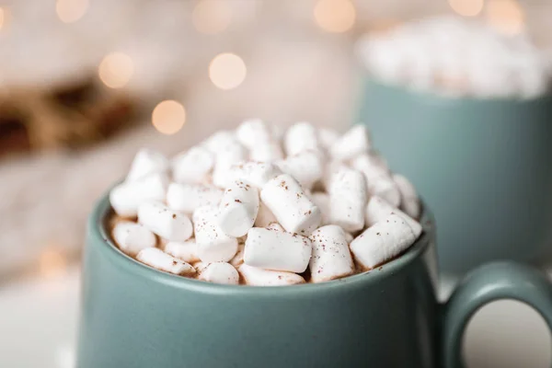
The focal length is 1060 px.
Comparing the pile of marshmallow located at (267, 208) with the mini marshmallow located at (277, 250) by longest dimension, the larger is the pile of marshmallow.
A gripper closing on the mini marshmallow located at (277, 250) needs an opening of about 1 centimeter.
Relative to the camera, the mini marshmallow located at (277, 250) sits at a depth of 24 centimeters.
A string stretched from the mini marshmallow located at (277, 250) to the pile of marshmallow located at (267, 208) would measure 2 centimeters.
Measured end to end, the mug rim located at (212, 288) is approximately 8 centimeters.
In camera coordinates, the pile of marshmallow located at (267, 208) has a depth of 26 centimeters.
